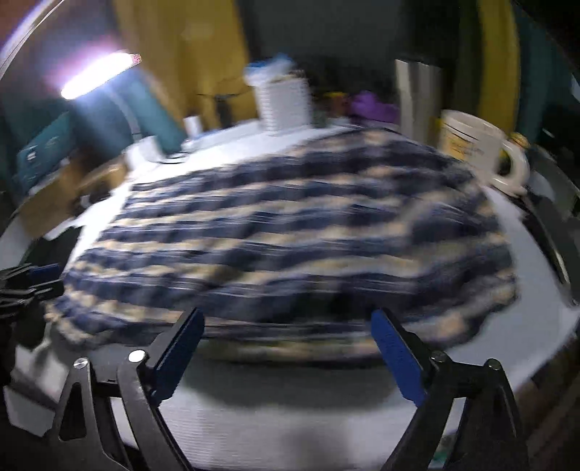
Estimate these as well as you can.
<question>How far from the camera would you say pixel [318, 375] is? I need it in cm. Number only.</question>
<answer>12.1</answer>
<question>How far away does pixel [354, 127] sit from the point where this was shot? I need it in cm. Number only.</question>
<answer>38.1</answer>
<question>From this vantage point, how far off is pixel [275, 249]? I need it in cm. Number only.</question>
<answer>17.0</answer>
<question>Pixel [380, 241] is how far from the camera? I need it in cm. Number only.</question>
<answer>15.3</answer>
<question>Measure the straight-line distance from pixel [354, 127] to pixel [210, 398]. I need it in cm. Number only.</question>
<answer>46.7</answer>
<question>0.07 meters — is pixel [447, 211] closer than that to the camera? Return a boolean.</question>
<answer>False</answer>
